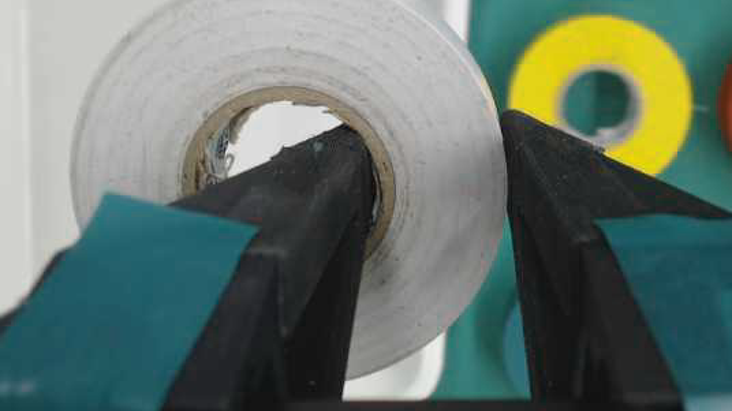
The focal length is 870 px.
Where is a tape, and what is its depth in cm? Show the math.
Location: (602, 43)
Edge pixels: (531, 44), (690, 123)
Apparent size = sqrt((690 - 531)^2 + (123 - 44)^2) = 178 px
Real size ≈ 7.4 cm
Depth = focal length * real size / apparent size = 870 * 7.4 / 178 = 36.2 cm
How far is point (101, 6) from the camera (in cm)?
38.8
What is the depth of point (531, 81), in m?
0.363
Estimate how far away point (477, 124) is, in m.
0.142
